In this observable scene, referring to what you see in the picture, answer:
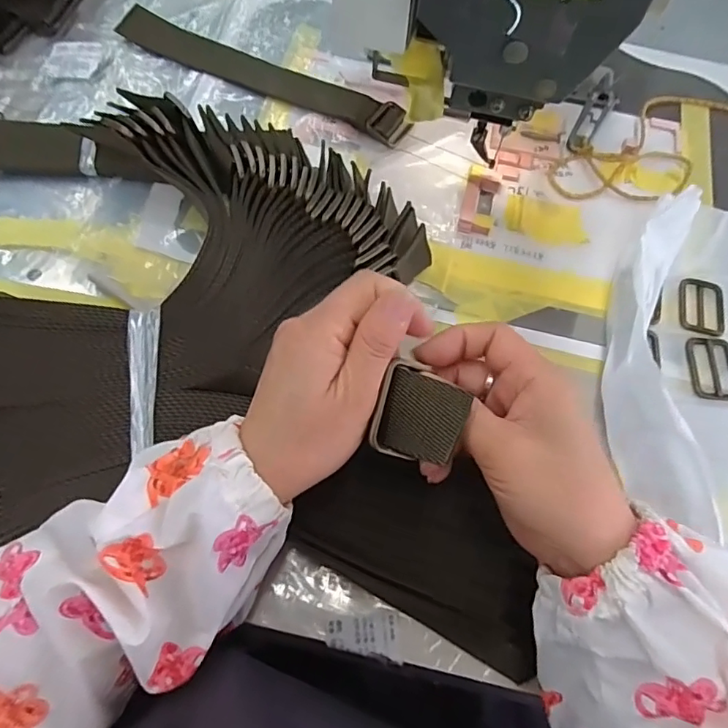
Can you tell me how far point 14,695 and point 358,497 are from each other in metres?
0.177

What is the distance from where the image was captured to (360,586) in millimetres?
300

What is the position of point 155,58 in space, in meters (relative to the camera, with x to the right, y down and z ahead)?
(-0.180, -0.263, 0.454)

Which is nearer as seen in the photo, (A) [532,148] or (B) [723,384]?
(B) [723,384]

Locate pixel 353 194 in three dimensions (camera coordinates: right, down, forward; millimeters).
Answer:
(-7, -112, 352)

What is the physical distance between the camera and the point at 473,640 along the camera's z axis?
28.6cm

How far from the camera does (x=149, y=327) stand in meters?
0.306

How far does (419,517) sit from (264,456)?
0.398 ft

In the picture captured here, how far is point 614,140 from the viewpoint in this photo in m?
0.449

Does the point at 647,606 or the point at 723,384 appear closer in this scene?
the point at 647,606

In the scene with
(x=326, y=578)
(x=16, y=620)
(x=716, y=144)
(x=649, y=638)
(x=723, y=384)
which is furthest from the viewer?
(x=716, y=144)

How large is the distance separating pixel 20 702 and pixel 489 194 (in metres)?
0.411

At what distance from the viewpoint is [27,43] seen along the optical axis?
0.474 metres

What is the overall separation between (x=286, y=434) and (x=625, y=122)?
41.8cm

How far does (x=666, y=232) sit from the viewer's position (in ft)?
1.161

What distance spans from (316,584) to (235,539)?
96 mm

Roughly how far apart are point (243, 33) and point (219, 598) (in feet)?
1.559

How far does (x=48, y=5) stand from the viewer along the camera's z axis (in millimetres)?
482

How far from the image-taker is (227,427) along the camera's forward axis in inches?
9.42

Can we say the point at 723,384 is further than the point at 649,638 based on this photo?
Yes

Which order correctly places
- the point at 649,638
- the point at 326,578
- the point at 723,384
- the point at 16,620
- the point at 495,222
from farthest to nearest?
1. the point at 495,222
2. the point at 723,384
3. the point at 326,578
4. the point at 16,620
5. the point at 649,638

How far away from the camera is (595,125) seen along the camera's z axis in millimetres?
448

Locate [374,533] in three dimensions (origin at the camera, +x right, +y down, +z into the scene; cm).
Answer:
(0.6, 9.8, 30.7)
